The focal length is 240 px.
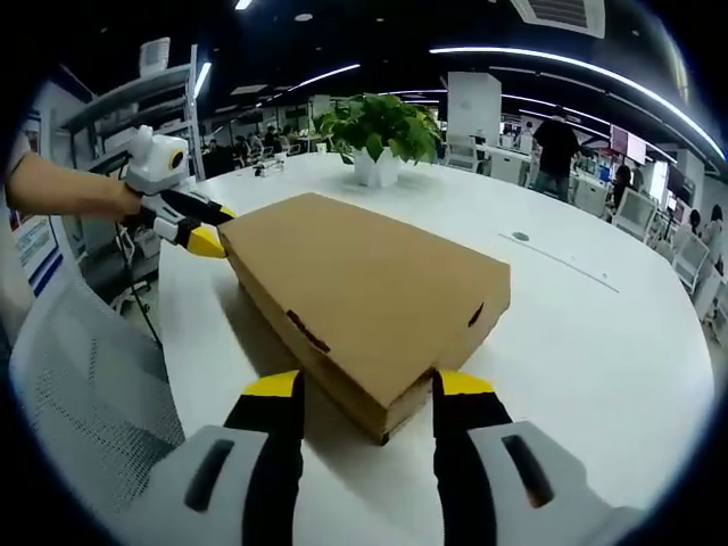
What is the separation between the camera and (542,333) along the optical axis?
0.21 metres

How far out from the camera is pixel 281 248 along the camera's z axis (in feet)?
0.62

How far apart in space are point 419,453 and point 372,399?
99 mm

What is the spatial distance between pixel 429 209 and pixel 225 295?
1.494ft

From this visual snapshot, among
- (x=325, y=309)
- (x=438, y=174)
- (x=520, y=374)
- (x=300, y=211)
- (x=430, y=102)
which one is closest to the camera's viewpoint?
(x=325, y=309)

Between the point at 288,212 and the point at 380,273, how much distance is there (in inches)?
6.06

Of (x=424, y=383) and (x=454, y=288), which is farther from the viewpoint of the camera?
(x=454, y=288)

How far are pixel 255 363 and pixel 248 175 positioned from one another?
1.18m

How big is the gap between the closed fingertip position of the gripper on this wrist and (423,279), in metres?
0.06

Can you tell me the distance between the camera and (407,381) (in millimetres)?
93

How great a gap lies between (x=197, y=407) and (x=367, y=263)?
0.21m

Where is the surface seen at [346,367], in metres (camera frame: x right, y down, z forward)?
(-0.008, 0.044, 0.100)

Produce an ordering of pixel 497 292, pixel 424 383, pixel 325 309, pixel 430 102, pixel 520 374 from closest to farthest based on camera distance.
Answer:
1. pixel 424 383
2. pixel 325 309
3. pixel 497 292
4. pixel 520 374
5. pixel 430 102

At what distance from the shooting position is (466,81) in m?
3.88

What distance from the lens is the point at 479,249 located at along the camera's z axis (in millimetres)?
378

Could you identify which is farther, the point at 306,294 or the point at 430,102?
the point at 430,102

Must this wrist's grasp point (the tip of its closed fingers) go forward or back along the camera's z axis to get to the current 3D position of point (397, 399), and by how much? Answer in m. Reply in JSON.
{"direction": "back", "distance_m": 0.038}

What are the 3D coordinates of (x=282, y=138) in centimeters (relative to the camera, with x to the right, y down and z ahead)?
(-202.3, -322.1, 504.1)

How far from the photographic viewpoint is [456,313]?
0.13 metres

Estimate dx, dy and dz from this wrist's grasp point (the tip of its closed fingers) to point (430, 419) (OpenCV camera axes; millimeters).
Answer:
(41, 64, 31)

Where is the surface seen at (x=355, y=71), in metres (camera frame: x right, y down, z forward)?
(-0.230, -4.892, 4.438)

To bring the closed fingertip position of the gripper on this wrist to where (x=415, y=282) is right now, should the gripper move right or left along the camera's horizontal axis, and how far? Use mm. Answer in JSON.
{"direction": "right", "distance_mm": 21}

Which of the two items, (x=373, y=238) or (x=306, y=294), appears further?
(x=373, y=238)

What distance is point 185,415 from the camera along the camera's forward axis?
144mm

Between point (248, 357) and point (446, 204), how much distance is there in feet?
1.80

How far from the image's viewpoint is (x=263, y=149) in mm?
5163

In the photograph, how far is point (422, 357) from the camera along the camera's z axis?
0.340 ft
